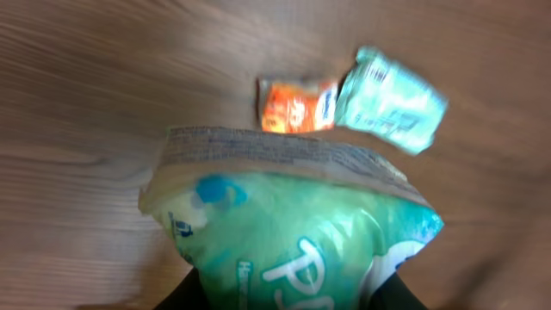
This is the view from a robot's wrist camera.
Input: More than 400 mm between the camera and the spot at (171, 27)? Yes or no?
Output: no
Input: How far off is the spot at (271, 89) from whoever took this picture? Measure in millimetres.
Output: 258 mm
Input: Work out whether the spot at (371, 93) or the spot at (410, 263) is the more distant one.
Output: the spot at (410, 263)
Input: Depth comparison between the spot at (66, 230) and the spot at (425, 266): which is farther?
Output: the spot at (425, 266)
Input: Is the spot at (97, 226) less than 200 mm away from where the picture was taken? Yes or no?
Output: no
